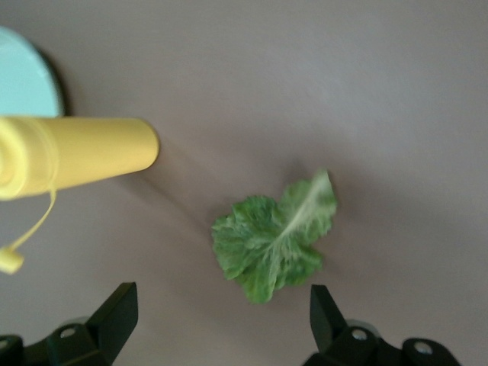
Q: Please report the distance between the fingertips and the mint green plate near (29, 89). A rough figure will do.
A: Roughly 40 centimeters.
